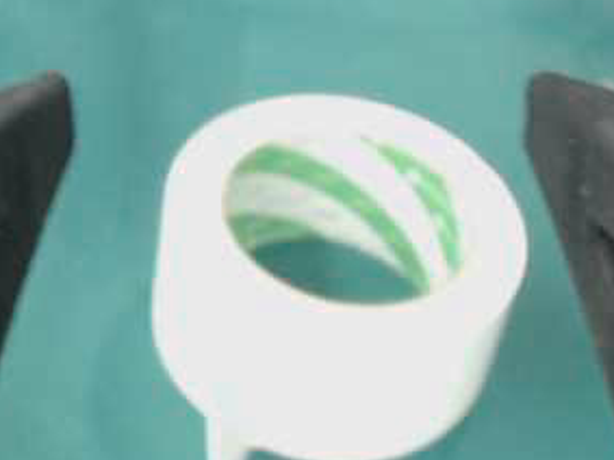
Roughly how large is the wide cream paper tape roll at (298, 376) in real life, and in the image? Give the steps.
Real size ≈ 11.0 cm
Edges: (152, 329), (521, 224)
Size in the image = √((521 - 152)² + (329 - 224)²) = 384 px
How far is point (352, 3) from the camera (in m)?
0.599
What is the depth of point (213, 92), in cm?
53.8
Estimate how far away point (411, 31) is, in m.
0.590
